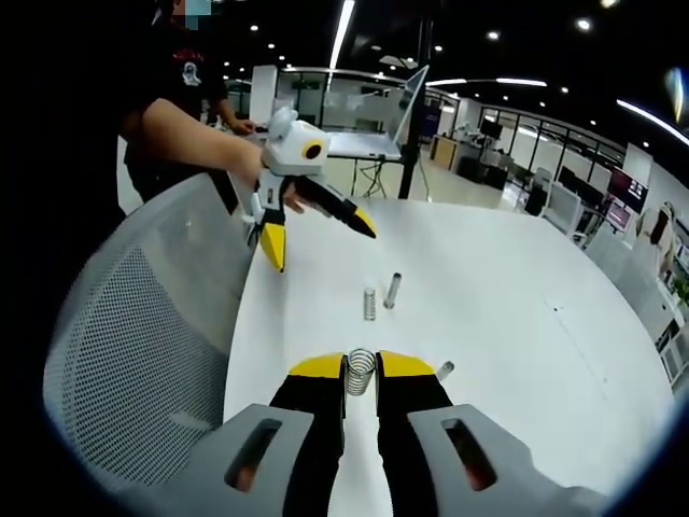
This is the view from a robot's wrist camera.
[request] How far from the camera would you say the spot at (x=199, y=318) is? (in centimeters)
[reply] 22.7
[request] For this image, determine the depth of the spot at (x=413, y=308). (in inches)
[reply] 12.7
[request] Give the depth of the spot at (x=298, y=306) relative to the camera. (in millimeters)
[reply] 304
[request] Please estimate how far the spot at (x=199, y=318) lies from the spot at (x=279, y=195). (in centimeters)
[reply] 18.1
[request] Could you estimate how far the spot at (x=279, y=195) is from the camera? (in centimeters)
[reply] 24.8
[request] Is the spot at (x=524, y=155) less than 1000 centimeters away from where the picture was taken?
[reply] yes
